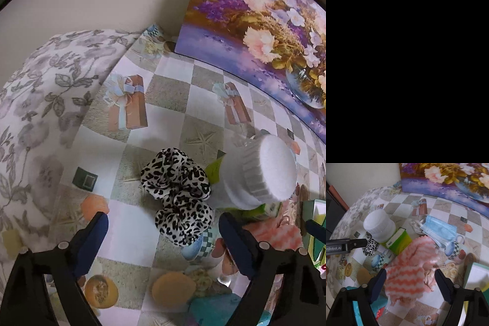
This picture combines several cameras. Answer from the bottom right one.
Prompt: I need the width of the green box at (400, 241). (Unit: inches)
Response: 1.8

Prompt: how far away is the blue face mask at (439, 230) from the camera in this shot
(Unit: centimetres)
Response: 18.4

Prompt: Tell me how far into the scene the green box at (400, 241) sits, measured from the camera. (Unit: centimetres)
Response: 15.4

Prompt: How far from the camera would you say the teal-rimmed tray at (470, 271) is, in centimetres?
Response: 12.7

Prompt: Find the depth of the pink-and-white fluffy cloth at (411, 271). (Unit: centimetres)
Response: 14.0

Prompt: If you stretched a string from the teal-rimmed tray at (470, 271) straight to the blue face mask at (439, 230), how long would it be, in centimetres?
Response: 11.8

